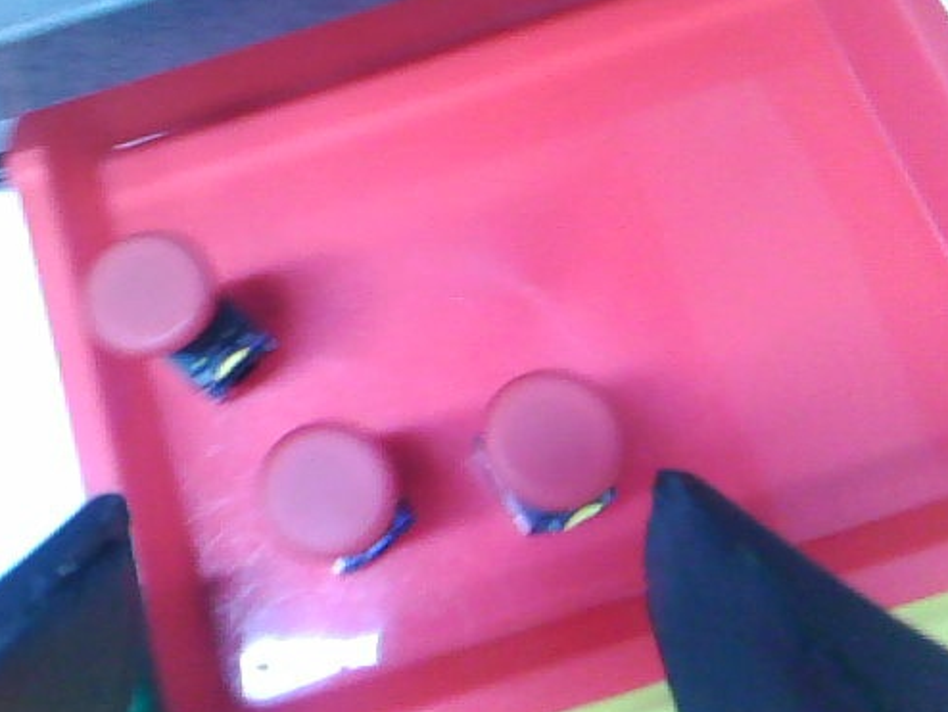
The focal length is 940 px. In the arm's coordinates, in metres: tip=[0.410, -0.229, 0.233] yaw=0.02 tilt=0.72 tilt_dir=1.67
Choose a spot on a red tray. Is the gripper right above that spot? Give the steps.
Red tray: pixel (701, 187)
Where the gripper would land: (450, 619)
Gap right in the image ≈ 0.098 m
Gap up in the image ≈ 0.148 m
Image right, in the arm's axes = (cos(yaw), sin(yaw)) = (cos(0.02), sin(0.02)) = (1.000, 0.020)
Image up, in the arm's axes = (-sin(yaw), cos(yaw)) = (-0.020, 1.000)
Move = gap right × image right + gap up × image up = 0.098 × (1.000, 0.020) + 0.148 × (-0.020, 1.000) = (0.095, 0.150) m
New position = tip + move = (0.410, -0.229) + (0.095, 0.150) = (0.505, -0.079) m
Length of the move = √(0.095² + 0.150²) = 0.178 m
Lined up (within 0.02 m)? 0.178 ≥ 0.02, so no
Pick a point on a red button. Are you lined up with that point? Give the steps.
Red button: pixel (551, 436)
Where the gripper would land: (450, 619)
Gap right in the image ≈ 0.031 m
Gap up in the image ≈ 0.042 m
Image right, in the arm's axes = (cos(yaw), sin(yaw)) = (cos(0.02), sin(0.02)) = (1.000, 0.020)
Image up, in the arm's axes = (-sin(yaw), cos(yaw)) = (-0.020, 1.000)
Move = gap right × image right + gap up × image up = 0.031 × (1.000, 0.020) + 0.042 × (-0.020, 1.000) = (0.030, 0.043) m
New position = tip + move = (0.410, -0.229) + (0.030, 0.043) = (0.440, -0.186) m
Length of the move = √(0.030² + 0.043²) = 0.052 m
Lined up (within 0.02 m)? 0.052 ≥ 0.02, so no
